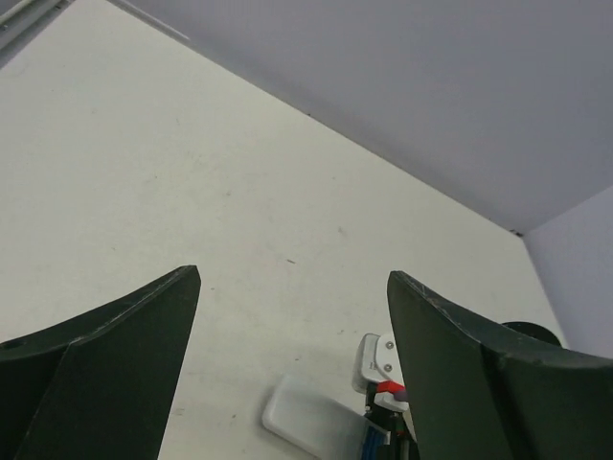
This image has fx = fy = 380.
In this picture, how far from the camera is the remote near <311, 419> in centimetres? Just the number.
39.7
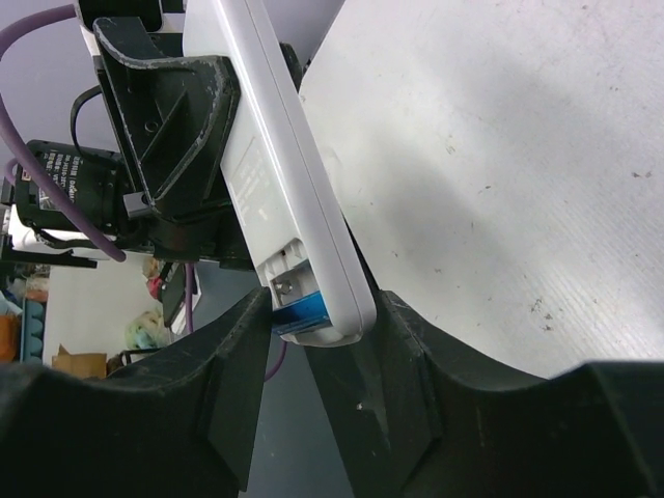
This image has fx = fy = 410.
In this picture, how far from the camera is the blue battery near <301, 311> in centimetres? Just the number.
13.3
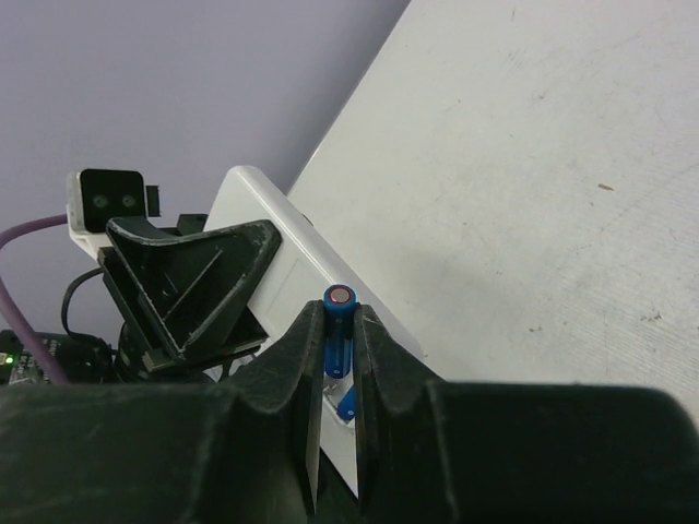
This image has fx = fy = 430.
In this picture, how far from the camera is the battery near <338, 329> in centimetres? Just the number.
13.8
